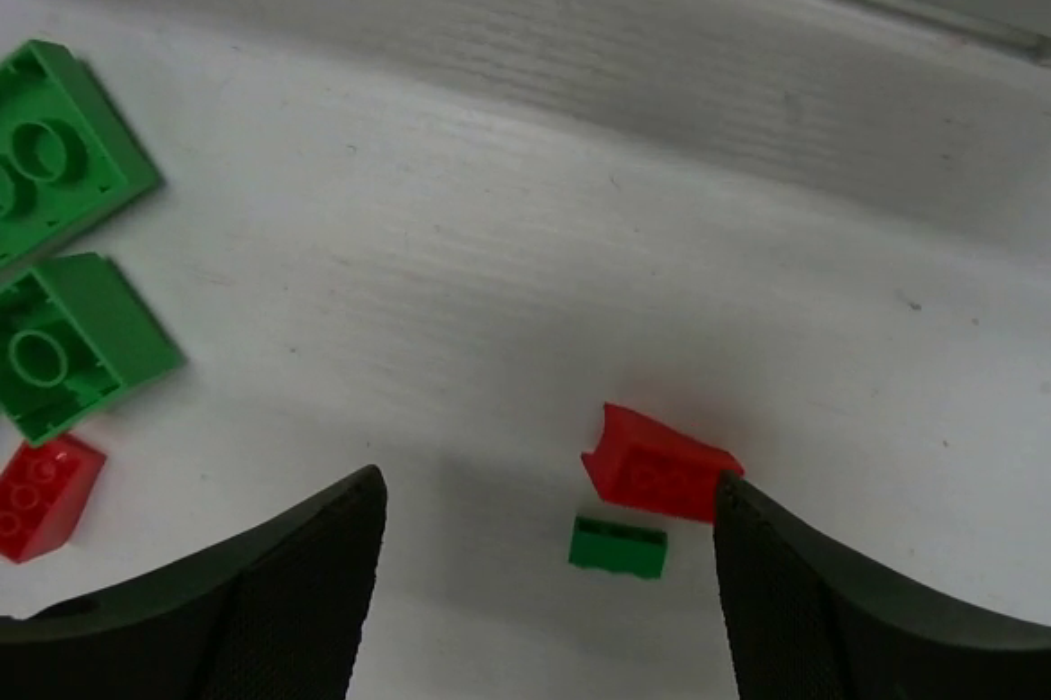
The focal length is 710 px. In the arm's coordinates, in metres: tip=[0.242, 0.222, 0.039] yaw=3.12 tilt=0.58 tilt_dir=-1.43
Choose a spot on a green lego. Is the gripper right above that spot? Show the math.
Green lego: pixel (81, 342)
Going straight down, the gripper lands at: (562, 441)
Error right in the picture ~ -0.108 m
Error up in the picture ~ 0.027 m
Picture right, in the arm's axes = (cos(yaw), sin(yaw)) = (cos(3.12), sin(3.12)) = (-1.000, 0.022)
Picture up, in the arm's axes = (-sin(yaw), cos(yaw)) = (-0.022, -1.000)
Move = error right * picture right + error up * picture up = -0.108 * (-1.000, 0.022) + 0.027 * (-0.022, -1.000) = (0.107, -0.029) m
Target = tip + move = (0.242, 0.222) + (0.107, -0.029) = (0.349, 0.193) m
Length of the move = sqrt(0.107**2 + (-0.029)**2) = 0.111 m
Lined up (within 0.02 m)? 0.111 >= 0.02, so no
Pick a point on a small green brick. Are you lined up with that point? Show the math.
Small green brick: pixel (605, 546)
Going straight down, the gripper lands at: (562, 441)
Error right in the picture ~ 0.012 m
Error up in the picture ~ -0.026 m
Picture right, in the arm's axes = (cos(yaw), sin(yaw)) = (cos(3.12), sin(3.12)) = (-1.000, 0.022)
Picture up, in the arm's axes = (-sin(yaw), cos(yaw)) = (-0.022, -1.000)
Move = error right * picture right + error up * picture up = 0.012 * (-1.000, 0.022) + (-0.026) * (-0.022, -1.000) = (-0.011, 0.026) m
Target = tip + move = (0.242, 0.222) + (-0.011, 0.026) = (0.231, 0.248) m
Length of the move = sqrt((-0.011)**2 + 0.026**2) = 0.028 m
Lined up (within 0.02 m)? 0.028 >= 0.02, so no
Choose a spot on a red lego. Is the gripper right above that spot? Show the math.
Red lego: pixel (650, 468)
Going straight down, the gripper lands at: (562, 441)
Error right in the picture ~ 0.022 m
Error up in the picture ~ 0.000 m
Picture right, in the arm's axes = (cos(yaw), sin(yaw)) = (cos(3.12), sin(3.12)) = (-1.000, 0.022)
Picture up, in the arm's axes = (-sin(yaw), cos(yaw)) = (-0.022, -1.000)
Move = error right * picture right + error up * picture up = 0.022 * (-1.000, 0.022) + 0.000 * (-0.022, -1.000) = (-0.022, 0.000) m
Target = tip + move = (0.242, 0.222) + (-0.022, 0.000) = (0.220, 0.222) m
Length of the move = sqrt((-0.022)**2 + 0.000**2) = 0.022 m
Lined up (within 0.02 m)? 0.022 >= 0.02, so no
